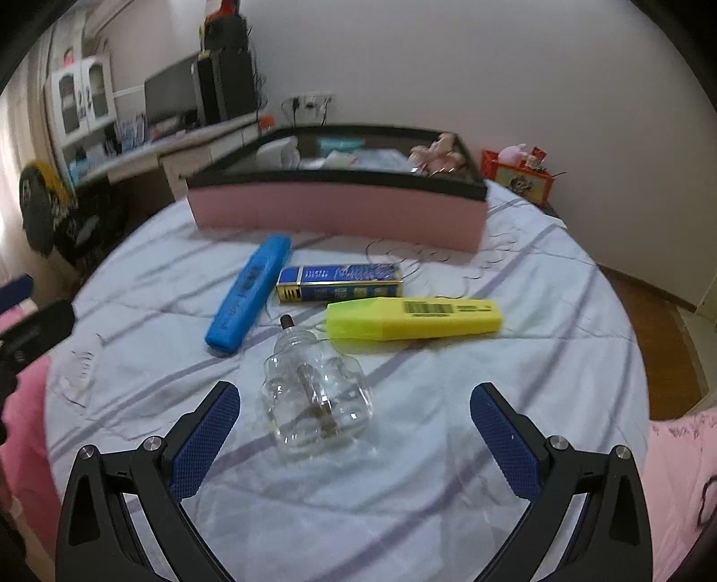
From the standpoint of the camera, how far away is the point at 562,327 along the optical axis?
0.15 metres

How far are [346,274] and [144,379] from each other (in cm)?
14.3

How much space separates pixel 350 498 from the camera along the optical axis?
0.300ft

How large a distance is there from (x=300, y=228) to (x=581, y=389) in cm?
24.1

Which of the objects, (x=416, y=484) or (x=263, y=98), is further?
(x=263, y=98)

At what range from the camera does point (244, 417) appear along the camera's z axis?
117mm

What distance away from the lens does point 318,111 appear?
1.10m

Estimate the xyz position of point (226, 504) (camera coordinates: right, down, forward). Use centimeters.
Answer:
(-5.4, 8.4, 8.6)

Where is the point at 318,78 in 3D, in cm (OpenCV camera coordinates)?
(-16.2, -110.2, 98.2)

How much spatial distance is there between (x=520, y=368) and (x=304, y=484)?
123mm

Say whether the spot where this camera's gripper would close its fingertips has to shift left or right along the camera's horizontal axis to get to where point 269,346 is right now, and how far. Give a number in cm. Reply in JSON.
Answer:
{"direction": "left", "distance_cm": 4.7}

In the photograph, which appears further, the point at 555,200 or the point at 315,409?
the point at 555,200

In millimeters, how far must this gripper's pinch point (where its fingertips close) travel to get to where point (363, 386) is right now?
4

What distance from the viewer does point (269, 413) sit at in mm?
119

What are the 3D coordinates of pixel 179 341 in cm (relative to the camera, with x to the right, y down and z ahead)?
(-10.8, 2.2, 14.7)

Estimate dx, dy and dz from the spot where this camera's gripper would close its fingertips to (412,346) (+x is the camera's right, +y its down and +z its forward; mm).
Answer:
(31, -16, 16)

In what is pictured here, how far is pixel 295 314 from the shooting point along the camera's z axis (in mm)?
165

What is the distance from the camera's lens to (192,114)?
108.8 centimetres

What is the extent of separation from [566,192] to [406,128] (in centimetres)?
134.2

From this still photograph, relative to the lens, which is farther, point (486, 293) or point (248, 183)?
point (248, 183)

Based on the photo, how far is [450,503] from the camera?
0.09 m

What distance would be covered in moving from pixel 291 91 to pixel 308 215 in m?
1.33

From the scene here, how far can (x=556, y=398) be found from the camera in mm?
113

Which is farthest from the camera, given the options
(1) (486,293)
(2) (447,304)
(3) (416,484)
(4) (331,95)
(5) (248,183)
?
(4) (331,95)

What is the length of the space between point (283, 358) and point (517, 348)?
0.429 feet

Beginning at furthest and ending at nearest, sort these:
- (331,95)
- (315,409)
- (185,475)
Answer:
1. (331,95)
2. (315,409)
3. (185,475)

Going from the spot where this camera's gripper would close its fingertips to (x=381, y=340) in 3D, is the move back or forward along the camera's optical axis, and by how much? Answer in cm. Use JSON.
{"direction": "forward", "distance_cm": 1.9}
